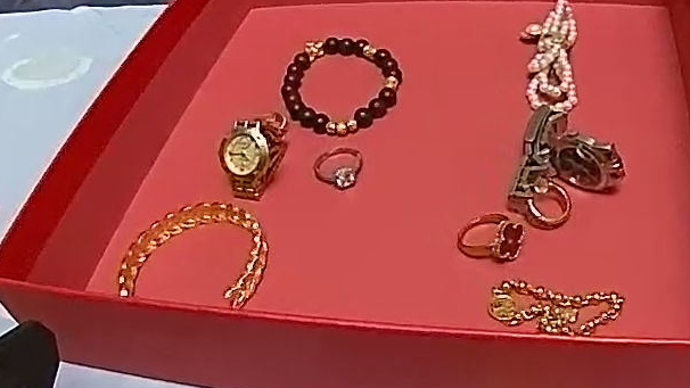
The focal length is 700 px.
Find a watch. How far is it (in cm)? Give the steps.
Location: (256, 143)
Edges: (233, 193), (265, 115)
Size in pixels = sqrt((265 - 233)^2 + (193 - 115)^2) = 84 px
Actual size ≈ 3.4 cm
Distance from the camera = focal length * actual size / size in pixels = 700 * 3.4 / 84 = 28.3 cm
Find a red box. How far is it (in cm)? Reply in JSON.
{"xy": [673, 246], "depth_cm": 23.9}
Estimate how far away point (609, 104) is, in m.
0.294
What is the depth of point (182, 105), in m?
0.322
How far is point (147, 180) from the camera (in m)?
0.294
